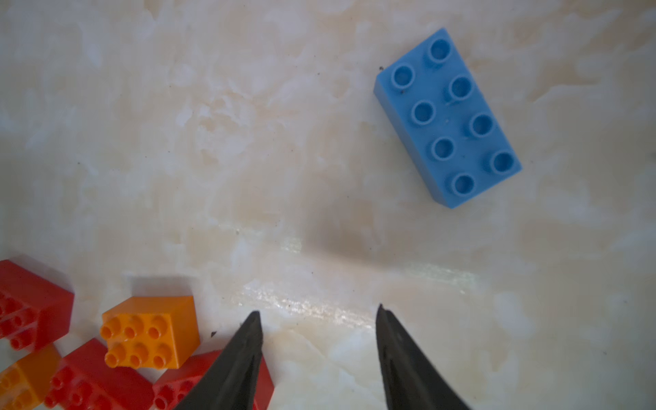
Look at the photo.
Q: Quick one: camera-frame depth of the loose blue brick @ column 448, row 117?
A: about 9.8 centimetres
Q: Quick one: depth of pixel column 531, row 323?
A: about 11.9 centimetres
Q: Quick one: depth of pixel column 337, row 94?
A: about 12.3 centimetres
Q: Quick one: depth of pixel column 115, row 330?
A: about 13.2 centimetres
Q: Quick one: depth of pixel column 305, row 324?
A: about 13.8 centimetres
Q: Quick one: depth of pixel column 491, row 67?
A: about 11.1 centimetres
